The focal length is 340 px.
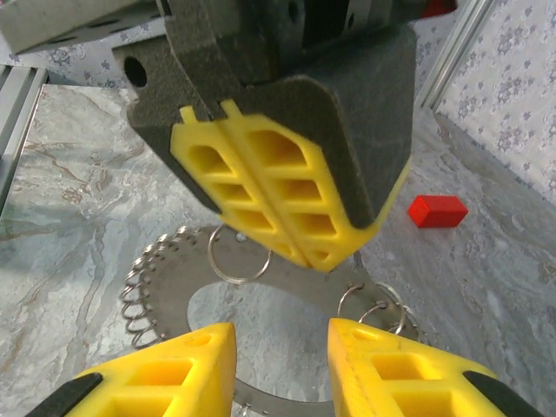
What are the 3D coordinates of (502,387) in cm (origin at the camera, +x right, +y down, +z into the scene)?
(3.9, 3.1, 5.9)

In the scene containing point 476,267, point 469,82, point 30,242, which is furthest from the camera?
point 469,82

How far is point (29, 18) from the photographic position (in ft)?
0.213

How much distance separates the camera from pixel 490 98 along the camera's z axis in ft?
2.097

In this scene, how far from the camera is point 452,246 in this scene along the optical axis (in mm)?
403

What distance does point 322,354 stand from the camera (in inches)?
10.60

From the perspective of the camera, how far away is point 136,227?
321 millimetres

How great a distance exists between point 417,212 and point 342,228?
37.2 centimetres

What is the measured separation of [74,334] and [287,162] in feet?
0.812

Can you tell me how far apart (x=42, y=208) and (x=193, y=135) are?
1.046 feet

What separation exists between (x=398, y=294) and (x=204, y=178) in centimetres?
29.8

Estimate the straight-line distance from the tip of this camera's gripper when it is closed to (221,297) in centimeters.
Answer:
20.4

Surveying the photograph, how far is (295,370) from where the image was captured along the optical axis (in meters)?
0.255

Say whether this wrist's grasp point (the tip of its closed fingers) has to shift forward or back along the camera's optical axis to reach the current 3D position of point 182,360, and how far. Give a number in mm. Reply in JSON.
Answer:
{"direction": "back", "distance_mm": 22}

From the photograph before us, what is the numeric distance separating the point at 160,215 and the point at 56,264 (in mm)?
98

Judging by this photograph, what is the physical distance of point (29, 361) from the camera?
22.1cm

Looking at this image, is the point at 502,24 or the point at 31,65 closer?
the point at 31,65

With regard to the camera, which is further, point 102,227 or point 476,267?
point 476,267

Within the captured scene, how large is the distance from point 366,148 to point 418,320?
30.0cm

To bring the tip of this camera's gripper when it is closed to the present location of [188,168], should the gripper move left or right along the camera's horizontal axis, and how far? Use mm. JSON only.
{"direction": "left", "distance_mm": 23}

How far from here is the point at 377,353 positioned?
71mm

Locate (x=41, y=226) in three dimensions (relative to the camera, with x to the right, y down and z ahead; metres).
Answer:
(-0.212, 0.016, 0.299)

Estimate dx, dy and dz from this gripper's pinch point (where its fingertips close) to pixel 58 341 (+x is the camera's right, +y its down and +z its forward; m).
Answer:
(-0.155, 0.057, 0.140)

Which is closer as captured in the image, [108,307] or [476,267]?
[108,307]

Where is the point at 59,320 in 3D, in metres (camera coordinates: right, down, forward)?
(-0.160, 0.081, 0.244)

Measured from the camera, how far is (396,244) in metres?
0.384

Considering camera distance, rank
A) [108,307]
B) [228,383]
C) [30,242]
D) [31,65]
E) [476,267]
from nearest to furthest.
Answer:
[228,383], [108,307], [30,242], [476,267], [31,65]
